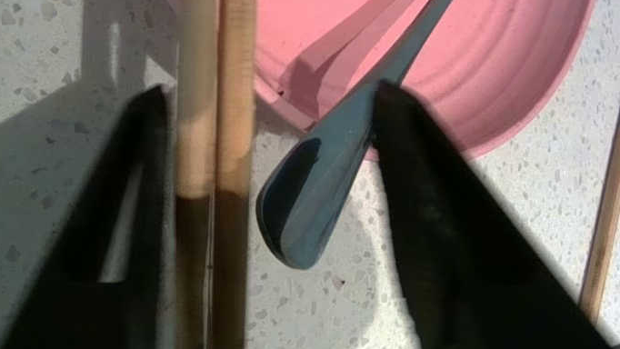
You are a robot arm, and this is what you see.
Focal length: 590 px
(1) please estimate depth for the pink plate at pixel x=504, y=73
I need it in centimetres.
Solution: ~20.2 centimetres.
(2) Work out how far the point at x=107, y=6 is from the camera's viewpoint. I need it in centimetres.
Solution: ~12.7 centimetres.
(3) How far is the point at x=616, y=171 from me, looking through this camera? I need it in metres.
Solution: ~0.289 metres.
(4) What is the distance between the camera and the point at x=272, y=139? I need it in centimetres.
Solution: ~17.0 centimetres.
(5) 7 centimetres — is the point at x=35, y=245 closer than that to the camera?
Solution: No.
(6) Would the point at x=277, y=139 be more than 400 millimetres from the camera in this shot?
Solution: No.
